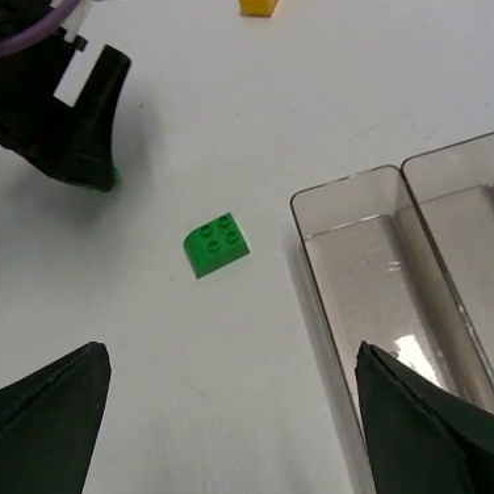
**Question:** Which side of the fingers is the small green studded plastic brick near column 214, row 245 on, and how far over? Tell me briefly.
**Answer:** From here, 2.6cm to the left.

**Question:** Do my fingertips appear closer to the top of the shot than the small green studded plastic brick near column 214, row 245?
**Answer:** No.

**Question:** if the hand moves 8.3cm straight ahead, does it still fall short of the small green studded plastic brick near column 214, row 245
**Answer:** Yes

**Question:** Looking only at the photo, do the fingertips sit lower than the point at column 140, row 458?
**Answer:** No.

